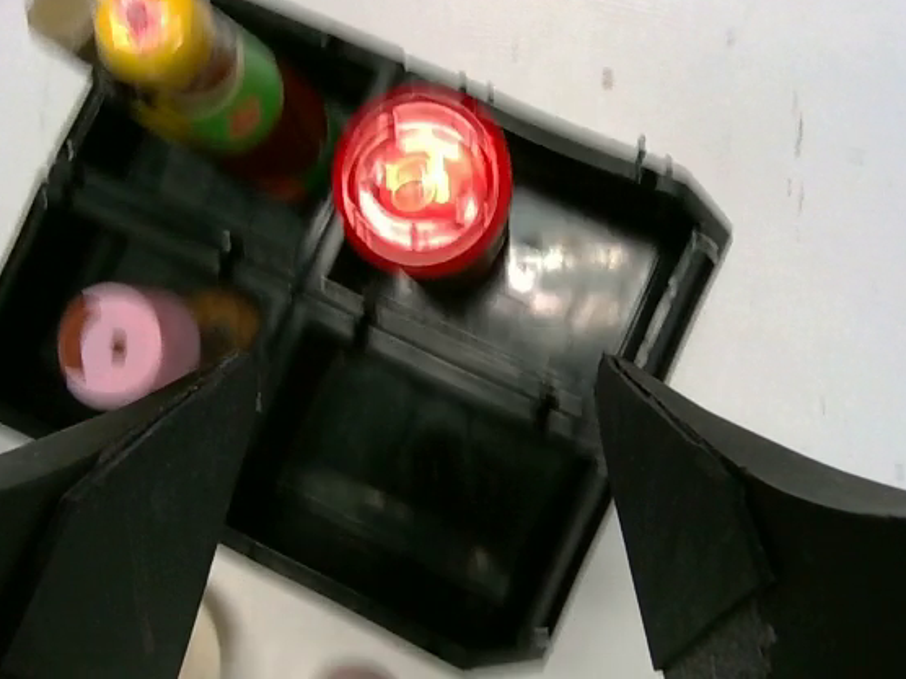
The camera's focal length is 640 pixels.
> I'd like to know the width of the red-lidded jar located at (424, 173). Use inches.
2.5 inches
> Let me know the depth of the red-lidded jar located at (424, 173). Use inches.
8.9 inches
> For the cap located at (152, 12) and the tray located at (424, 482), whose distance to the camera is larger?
The tray
